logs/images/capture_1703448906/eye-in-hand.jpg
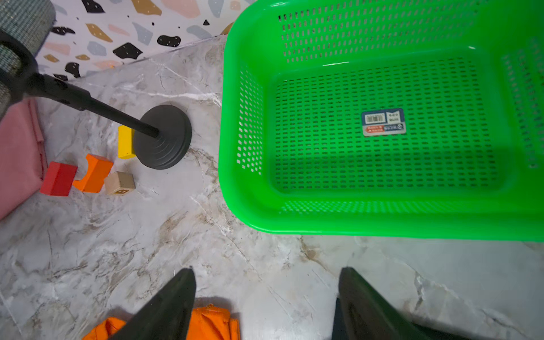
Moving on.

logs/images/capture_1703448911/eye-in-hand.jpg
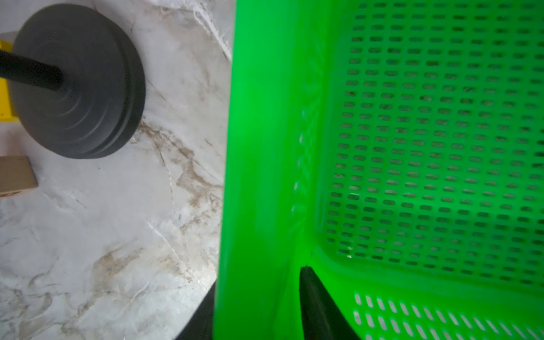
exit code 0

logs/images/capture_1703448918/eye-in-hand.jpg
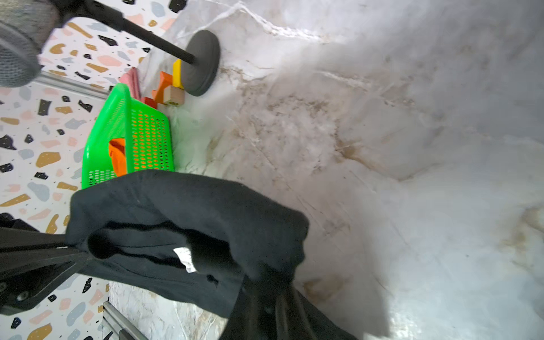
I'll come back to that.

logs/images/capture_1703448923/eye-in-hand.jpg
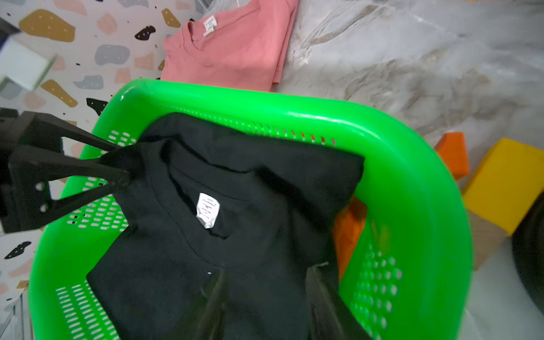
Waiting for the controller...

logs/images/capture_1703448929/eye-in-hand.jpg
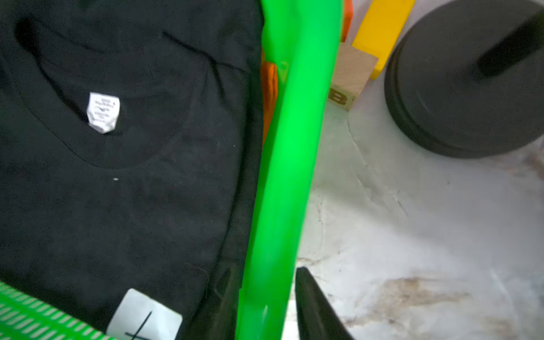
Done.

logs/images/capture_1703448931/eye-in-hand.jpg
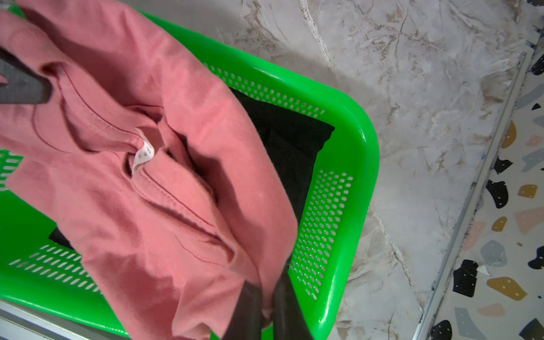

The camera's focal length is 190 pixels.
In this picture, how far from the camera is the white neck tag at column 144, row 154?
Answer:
By my estimate, the white neck tag at column 144, row 154 is 0.139m from the camera.
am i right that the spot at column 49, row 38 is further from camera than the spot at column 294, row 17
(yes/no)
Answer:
no
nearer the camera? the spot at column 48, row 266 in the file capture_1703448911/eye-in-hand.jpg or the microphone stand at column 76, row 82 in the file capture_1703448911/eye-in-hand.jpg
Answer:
Of the spot at column 48, row 266 in the file capture_1703448911/eye-in-hand.jpg and the microphone stand at column 76, row 82 in the file capture_1703448911/eye-in-hand.jpg, the shallower in depth is the microphone stand at column 76, row 82 in the file capture_1703448911/eye-in-hand.jpg.
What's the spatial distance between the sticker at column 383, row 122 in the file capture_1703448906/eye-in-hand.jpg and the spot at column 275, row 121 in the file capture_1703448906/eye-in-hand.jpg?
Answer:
In the real scene, the sticker at column 383, row 122 in the file capture_1703448906/eye-in-hand.jpg and the spot at column 275, row 121 in the file capture_1703448906/eye-in-hand.jpg are separated by 0.156m, point to point.
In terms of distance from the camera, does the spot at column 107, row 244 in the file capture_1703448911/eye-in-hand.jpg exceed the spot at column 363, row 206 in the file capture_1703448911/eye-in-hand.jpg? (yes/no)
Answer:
yes
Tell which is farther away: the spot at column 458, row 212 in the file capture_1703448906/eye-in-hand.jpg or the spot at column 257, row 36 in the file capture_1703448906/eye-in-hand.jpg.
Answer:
Between the spot at column 458, row 212 in the file capture_1703448906/eye-in-hand.jpg and the spot at column 257, row 36 in the file capture_1703448906/eye-in-hand.jpg, the one lying at greater depth is the spot at column 257, row 36 in the file capture_1703448906/eye-in-hand.jpg.
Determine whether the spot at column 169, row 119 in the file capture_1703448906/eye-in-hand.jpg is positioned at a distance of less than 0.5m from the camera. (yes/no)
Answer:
yes
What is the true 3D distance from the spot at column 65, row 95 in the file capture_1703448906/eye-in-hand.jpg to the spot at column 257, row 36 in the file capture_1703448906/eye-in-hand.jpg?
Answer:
In the real scene, the spot at column 65, row 95 in the file capture_1703448906/eye-in-hand.jpg and the spot at column 257, row 36 in the file capture_1703448906/eye-in-hand.jpg are separated by 0.234m, point to point.
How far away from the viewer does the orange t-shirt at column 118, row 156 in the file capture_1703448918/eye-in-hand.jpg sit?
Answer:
The distance from the camera to the orange t-shirt at column 118, row 156 in the file capture_1703448918/eye-in-hand.jpg is 0.520m.
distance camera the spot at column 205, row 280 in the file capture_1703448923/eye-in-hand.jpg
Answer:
The spot at column 205, row 280 in the file capture_1703448923/eye-in-hand.jpg is at a depth of 0.194m.
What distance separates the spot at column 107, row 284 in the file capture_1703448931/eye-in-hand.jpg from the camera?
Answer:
From the lens, the spot at column 107, row 284 in the file capture_1703448931/eye-in-hand.jpg is about 0.154m away.
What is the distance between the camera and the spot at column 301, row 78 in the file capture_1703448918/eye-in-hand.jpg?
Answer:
The range from the camera to the spot at column 301, row 78 in the file capture_1703448918/eye-in-hand.jpg is 0.234m.
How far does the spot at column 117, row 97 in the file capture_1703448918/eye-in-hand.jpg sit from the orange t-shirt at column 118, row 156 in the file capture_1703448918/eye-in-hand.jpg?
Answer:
The orange t-shirt at column 118, row 156 in the file capture_1703448918/eye-in-hand.jpg and the spot at column 117, row 97 in the file capture_1703448918/eye-in-hand.jpg are 0.184m apart.
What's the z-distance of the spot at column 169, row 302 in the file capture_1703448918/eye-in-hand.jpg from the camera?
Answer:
By my estimate, the spot at column 169, row 302 in the file capture_1703448918/eye-in-hand.jpg is 0.400m from the camera.
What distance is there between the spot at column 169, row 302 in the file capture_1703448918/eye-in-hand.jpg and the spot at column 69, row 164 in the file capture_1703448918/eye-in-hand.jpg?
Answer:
As the crow flies, the spot at column 169, row 302 in the file capture_1703448918/eye-in-hand.jpg to the spot at column 69, row 164 in the file capture_1703448918/eye-in-hand.jpg is 0.618m.
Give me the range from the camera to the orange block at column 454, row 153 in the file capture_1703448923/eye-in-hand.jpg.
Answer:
The distance between the lens and the orange block at column 454, row 153 in the file capture_1703448923/eye-in-hand.jpg is 0.136m.
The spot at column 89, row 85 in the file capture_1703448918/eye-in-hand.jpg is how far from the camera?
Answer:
The depth at the spot at column 89, row 85 in the file capture_1703448918/eye-in-hand.jpg is 0.704m.
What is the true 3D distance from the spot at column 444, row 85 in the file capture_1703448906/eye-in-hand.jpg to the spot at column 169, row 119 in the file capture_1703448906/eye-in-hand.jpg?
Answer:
The actual distance between the spot at column 444, row 85 in the file capture_1703448906/eye-in-hand.jpg and the spot at column 169, row 119 in the file capture_1703448906/eye-in-hand.jpg is close to 0.427m.
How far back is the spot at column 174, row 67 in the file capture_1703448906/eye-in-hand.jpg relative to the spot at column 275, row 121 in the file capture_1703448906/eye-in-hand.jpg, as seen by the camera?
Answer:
The extra depth of the spot at column 174, row 67 in the file capture_1703448906/eye-in-hand.jpg over the spot at column 275, row 121 in the file capture_1703448906/eye-in-hand.jpg is 0.073m.
